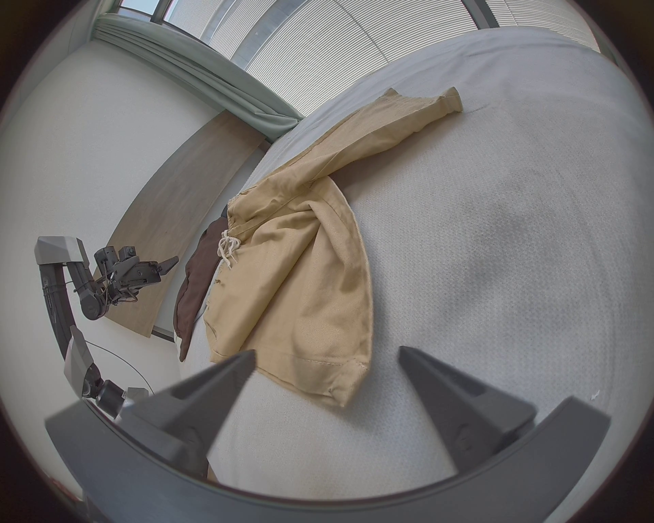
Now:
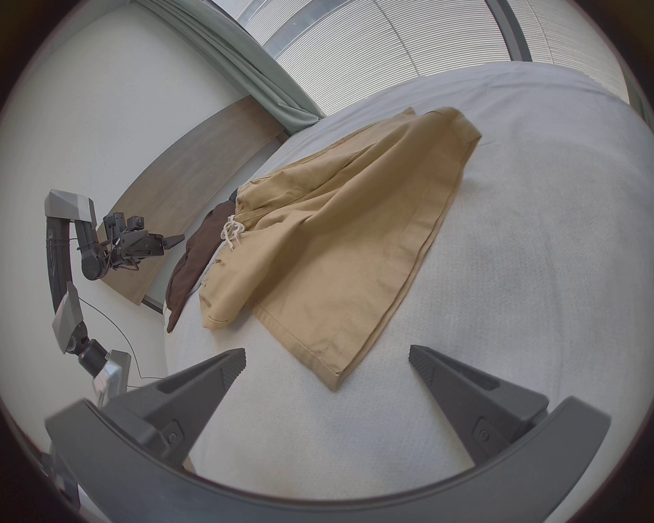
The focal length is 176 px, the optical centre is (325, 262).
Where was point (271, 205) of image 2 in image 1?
[261, 214]
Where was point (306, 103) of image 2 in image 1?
[283, 107]
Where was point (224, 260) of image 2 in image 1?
[223, 280]
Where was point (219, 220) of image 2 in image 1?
[214, 239]
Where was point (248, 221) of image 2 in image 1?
[242, 234]
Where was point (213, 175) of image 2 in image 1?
[202, 195]
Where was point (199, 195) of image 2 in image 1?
[191, 218]
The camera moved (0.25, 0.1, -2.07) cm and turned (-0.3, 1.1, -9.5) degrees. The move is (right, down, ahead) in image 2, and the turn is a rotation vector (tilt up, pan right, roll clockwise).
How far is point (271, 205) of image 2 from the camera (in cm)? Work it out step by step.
Same point in image 1: (261, 214)
Lens distortion: small
Without the rotation = (261, 214) rotated by (0.3, -1.1, 9.5) degrees = (266, 202)
Parallax in x = 266 − 271 = -5 px, too small to triangulate
Depth by eye ≈ 29.5 cm
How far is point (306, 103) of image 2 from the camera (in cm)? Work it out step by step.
Same point in image 1: (283, 107)
Lens distortion: too large to triangulate
Depth by eye ≈ 93.4 cm
